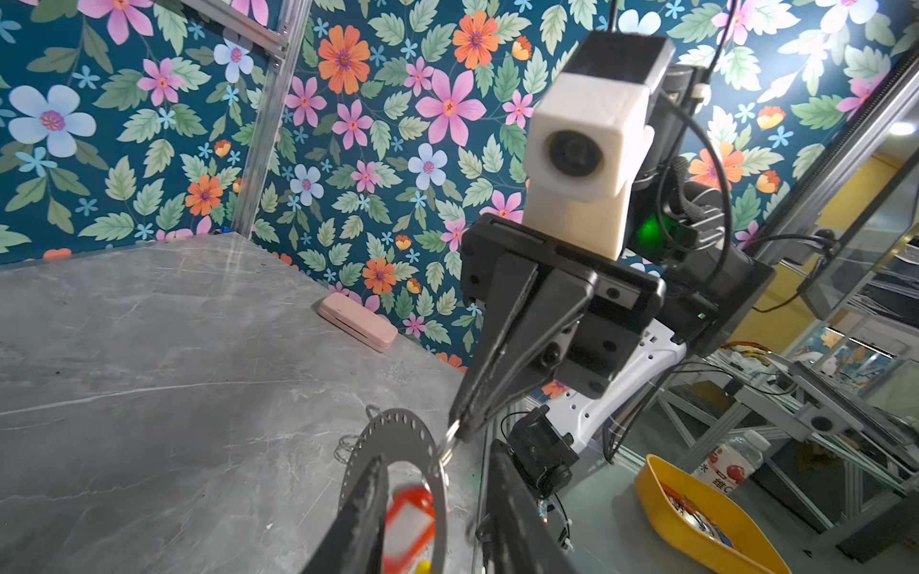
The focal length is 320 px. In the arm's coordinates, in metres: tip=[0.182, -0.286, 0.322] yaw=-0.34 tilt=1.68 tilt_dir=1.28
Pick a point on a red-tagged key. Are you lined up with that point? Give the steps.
Red-tagged key: pixel (407, 522)
Where the gripper would land if lowered vertically: below the picture
Offset right in the picture ≈ -0.002 m
Offset up in the picture ≈ -0.002 m
Picture right, in the arm's axes = (cos(yaw), sin(yaw)) = (cos(-0.34), sin(-0.34)) = (0.943, -0.333)
Picture up, in the arm's axes = (-sin(yaw), cos(yaw)) = (0.333, 0.943)
Move = offset right · picture right + offset up · picture up = -0.002 · (0.943, -0.333) + (-0.002) · (0.333, 0.943) = (-0.003, -0.001) m
Target = tip + move = (0.182, -0.286) + (-0.003, -0.001) = (0.179, -0.287) m
Length of the move = √((-0.003)² + (-0.001)²) = 0.003 m
Lined up (within 0.02 m)? 0.003 < 0.02, so yes
